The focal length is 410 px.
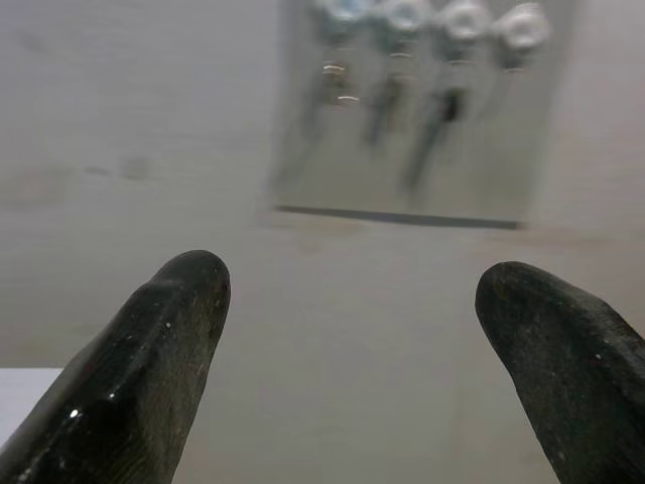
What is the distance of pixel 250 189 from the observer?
446 millimetres

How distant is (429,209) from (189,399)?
16.69 inches

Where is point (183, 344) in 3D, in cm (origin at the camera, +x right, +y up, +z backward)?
(-2.5, -1.8, -7.2)

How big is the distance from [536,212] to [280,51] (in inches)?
13.67

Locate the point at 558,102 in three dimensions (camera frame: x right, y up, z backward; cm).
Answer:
(25.6, 15.6, -45.2)

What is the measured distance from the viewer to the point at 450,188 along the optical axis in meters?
0.465

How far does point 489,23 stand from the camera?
409mm

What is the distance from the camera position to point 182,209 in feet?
1.469

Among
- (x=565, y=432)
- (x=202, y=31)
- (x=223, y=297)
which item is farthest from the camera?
(x=202, y=31)

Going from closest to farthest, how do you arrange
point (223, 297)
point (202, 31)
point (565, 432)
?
point (565, 432) → point (223, 297) → point (202, 31)

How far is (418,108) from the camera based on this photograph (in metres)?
0.430

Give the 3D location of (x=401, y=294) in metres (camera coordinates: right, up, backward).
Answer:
(0.091, -0.065, -0.505)

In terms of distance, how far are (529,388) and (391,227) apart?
396 mm

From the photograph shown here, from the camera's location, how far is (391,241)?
1.578ft

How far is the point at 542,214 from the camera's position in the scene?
1.624ft

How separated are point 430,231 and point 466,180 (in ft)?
0.228

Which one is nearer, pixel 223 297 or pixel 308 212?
pixel 223 297

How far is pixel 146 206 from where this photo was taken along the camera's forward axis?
445mm

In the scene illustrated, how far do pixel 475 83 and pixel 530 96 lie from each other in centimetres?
6.8

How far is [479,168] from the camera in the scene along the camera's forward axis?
0.462 metres

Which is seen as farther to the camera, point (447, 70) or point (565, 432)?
point (447, 70)

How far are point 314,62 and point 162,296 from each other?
0.384 metres
